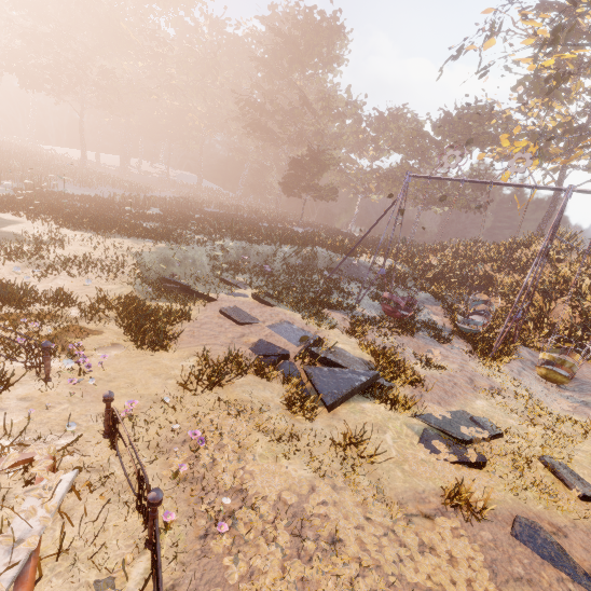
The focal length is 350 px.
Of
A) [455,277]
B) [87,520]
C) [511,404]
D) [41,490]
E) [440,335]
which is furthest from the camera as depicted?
[455,277]

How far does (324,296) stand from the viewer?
16.1 metres

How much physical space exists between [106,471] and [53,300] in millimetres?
6538

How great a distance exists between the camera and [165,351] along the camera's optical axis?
778cm

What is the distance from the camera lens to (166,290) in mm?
12526

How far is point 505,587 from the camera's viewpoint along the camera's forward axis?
4.41 meters

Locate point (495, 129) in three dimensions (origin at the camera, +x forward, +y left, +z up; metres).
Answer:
(44.07, -24.25, 20.01)

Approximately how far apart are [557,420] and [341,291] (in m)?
10.6

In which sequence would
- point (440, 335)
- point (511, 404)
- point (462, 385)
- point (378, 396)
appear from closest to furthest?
point (378, 396) → point (511, 404) → point (462, 385) → point (440, 335)

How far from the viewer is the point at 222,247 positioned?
67.1 ft

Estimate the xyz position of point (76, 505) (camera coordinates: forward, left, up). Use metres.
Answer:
(3.89, 2.61, -2.50)

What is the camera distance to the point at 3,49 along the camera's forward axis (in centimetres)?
4468

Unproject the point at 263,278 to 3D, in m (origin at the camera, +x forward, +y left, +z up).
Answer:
(17.78, 1.67, 0.82)

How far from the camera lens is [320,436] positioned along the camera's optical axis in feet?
21.2

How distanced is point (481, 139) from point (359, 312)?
38307mm

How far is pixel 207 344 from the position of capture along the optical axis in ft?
29.1

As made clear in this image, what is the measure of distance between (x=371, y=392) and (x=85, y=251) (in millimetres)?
11095

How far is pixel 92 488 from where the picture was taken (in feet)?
13.6

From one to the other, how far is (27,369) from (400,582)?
691cm

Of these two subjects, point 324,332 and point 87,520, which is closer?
point 87,520

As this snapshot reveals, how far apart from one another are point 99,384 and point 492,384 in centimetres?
1059

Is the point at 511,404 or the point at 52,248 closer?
the point at 511,404
